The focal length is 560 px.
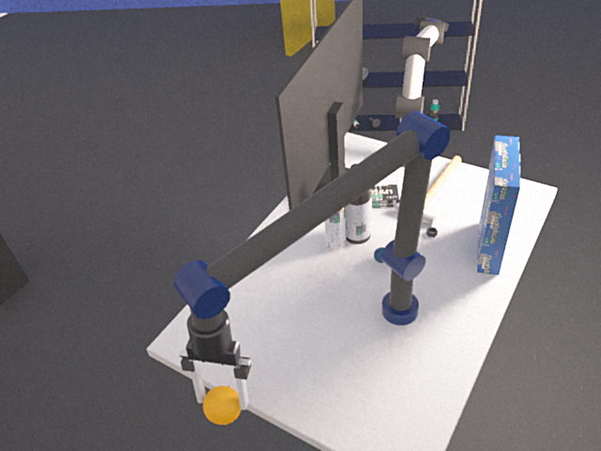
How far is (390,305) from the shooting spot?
1.254m

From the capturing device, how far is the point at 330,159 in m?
1.499

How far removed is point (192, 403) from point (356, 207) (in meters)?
1.085

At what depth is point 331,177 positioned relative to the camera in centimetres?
153.9

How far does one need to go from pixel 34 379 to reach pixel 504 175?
1.875m

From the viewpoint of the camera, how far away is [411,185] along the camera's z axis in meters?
1.017

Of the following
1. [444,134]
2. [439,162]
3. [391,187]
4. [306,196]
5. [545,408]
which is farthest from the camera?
[545,408]

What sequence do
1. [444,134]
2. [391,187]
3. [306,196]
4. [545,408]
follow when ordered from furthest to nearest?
[545,408] > [391,187] > [306,196] > [444,134]

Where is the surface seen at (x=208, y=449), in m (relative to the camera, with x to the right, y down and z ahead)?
(-0.308, 0.754, 1.893)

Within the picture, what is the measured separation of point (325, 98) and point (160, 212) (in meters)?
1.650

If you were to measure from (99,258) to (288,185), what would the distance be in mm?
1646

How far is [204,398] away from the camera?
41.46 inches

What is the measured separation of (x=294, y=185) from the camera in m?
1.287

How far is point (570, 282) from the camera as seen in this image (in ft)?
7.519

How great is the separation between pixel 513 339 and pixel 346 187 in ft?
4.894

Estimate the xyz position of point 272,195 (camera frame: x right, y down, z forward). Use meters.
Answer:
(-0.140, -0.149, 2.842)

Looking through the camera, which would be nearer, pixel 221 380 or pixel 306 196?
pixel 221 380

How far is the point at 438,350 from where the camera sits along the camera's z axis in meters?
1.200

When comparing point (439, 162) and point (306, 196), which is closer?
point (306, 196)

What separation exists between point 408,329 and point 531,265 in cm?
134.7

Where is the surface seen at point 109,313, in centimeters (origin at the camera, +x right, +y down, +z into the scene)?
(-80.3, 36.9, 236.3)

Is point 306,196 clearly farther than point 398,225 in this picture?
Yes

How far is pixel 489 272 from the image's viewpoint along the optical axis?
134.0 cm
